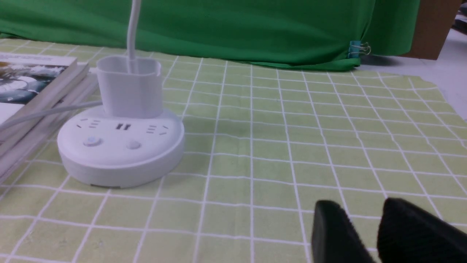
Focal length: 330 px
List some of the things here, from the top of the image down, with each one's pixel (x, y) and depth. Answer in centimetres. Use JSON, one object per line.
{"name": "brown cardboard box", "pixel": [435, 18], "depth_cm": 72.4}
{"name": "green cloth", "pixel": [298, 34], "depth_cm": 63.8}
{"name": "binder clip", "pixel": [356, 48], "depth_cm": 64.9}
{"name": "magazine", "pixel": [29, 84], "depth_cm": 42.5}
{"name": "white plastic device", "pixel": [129, 140], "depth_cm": 35.3}
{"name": "green cloth", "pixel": [262, 146], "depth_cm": 42.3}

